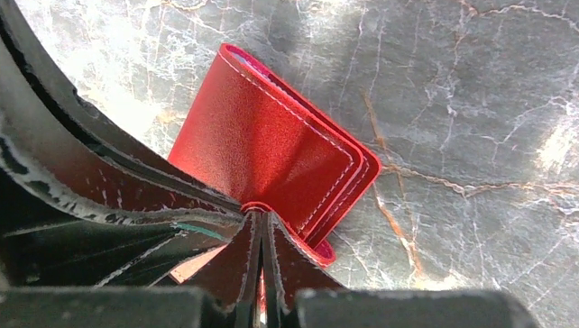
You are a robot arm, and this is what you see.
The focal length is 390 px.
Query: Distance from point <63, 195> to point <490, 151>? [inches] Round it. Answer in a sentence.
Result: The straight-line distance between point <490, 151> and point <63, 195> is 5 in.
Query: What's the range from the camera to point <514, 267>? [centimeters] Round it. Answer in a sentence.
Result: Point <514, 267> sits 13 cm from the camera.
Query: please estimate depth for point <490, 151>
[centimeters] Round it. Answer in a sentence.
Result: Measured from the camera, point <490, 151> is 13 cm away.
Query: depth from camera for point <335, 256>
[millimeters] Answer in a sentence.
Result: Looking through the camera, point <335, 256> is about 160 mm away.
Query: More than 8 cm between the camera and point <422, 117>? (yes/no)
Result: Yes
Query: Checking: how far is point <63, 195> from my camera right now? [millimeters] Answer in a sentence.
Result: Point <63, 195> appears at a camera distance of 63 mm.
